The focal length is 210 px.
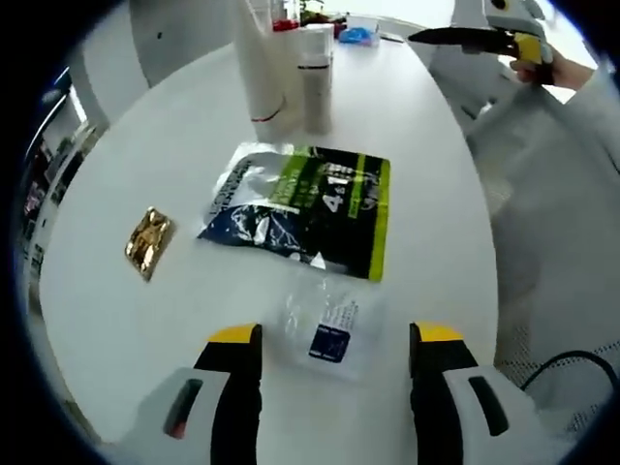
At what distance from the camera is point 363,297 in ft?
0.436

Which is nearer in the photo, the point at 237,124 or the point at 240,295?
the point at 240,295

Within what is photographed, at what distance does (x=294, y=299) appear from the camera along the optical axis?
13.1 cm

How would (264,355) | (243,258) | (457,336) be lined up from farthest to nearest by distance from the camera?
(243,258) → (264,355) → (457,336)

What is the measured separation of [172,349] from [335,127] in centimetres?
27.2

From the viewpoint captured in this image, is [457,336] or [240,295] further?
[240,295]

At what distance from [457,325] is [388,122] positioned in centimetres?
23.6

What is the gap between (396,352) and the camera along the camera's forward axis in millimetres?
117

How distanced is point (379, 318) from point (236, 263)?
10.8cm

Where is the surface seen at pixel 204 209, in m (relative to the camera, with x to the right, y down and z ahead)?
(-0.113, -0.026, 0.160)

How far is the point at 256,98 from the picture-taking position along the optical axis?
0.145 m

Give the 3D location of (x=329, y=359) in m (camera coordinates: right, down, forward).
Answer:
(0.000, 0.077, 0.115)

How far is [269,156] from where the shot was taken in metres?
0.185

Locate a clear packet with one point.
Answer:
(327, 328)

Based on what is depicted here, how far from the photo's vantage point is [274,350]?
11.6 cm

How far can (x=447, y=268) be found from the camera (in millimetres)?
143

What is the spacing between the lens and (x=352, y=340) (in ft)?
0.396

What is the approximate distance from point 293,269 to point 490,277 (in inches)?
6.65
